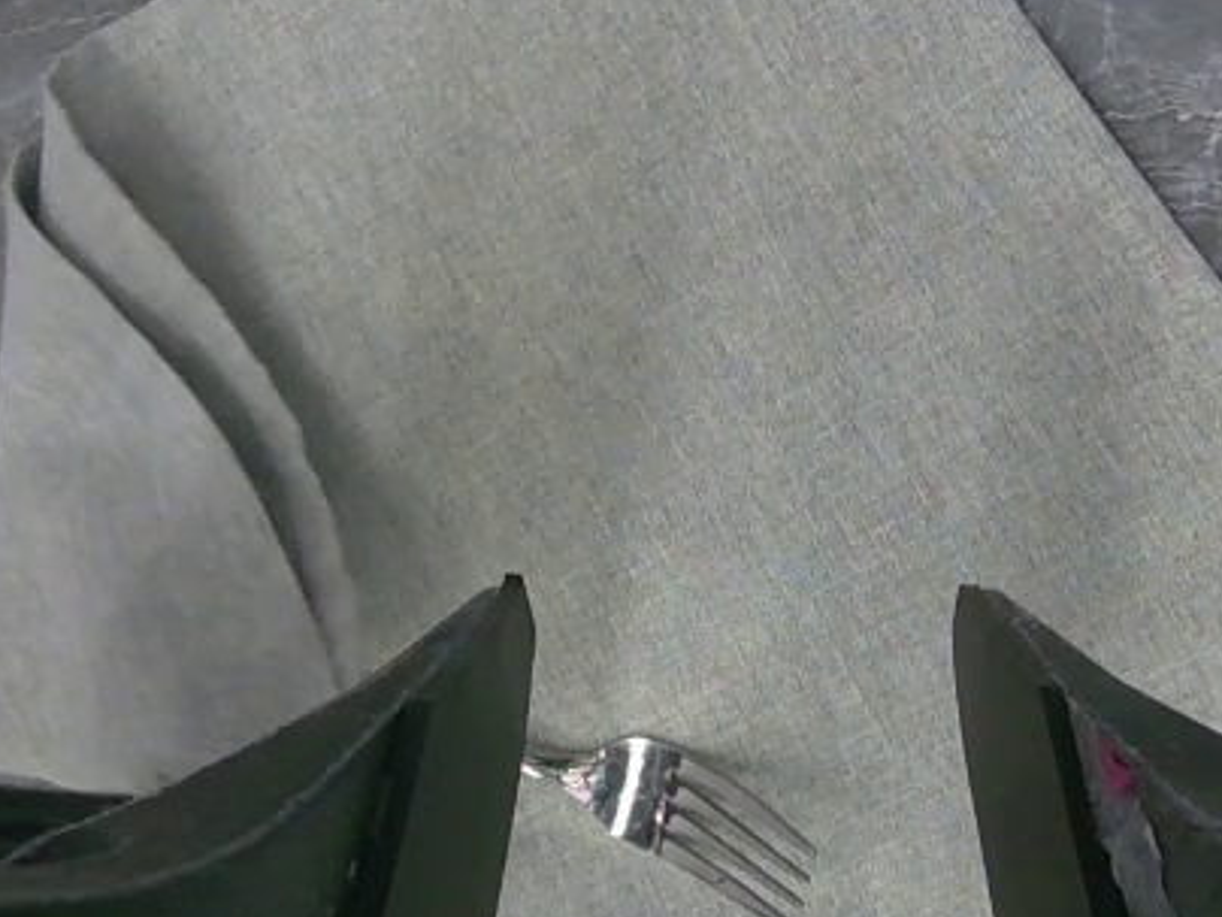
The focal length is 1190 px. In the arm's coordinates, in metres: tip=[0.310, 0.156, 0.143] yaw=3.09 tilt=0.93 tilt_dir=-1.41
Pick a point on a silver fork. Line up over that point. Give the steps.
Silver fork: at (645, 788)
Where the gripper would land: (896, 559)
Error right in the image ≈ -0.062 m
Error up in the image ≈ -0.056 m
Image right, in the arm's axes = (cos(yaw), sin(yaw)) = (cos(3.09), sin(3.09)) = (-0.999, 0.052)
Image up, in the arm's axes = (-sin(yaw), cos(yaw)) = (-0.052, -0.999)
Move = error right * image right + error up * image up = -0.062 * (-0.999, 0.052) + (-0.056) * (-0.052, -0.999) = (0.065, 0.053) m
New position = tip + move = (0.310, 0.156) + (0.065, 0.053) = (0.375, 0.209) m
Distance to move = sqrt(0.065^2 + 0.053^2) = 0.084 m
Lined up to begin with (within 0.02 m)? 0.084 >= 0.02, so no
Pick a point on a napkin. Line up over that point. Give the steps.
Napkin: at (612, 213)
Where the gripper would land: (896, 559)
Error right in the image ≈ -0.068 m
Error up in the image ≈ 0.085 m
Image right, in the arm's axes = (cos(yaw), sin(yaw)) = (cos(3.09), sin(3.09)) = (-0.999, 0.052)
Image up, in the arm's axes = (-sin(yaw), cos(yaw)) = (-0.052, -0.999)
Move = error right * image right + error up * image up = -0.068 * (-0.999, 0.052) + 0.085 * (-0.052, -0.999) = (0.064, -0.088) m
New position = tip + move = (0.310, 0.156) + (0.064, -0.088) = (0.374, 0.068) m
Distance to move = sqrt(0.064^2 + (-0.088)^2) = 0.109 m
Lined up to begin with (within 0.02 m)? 0.109 >= 0.02, so no
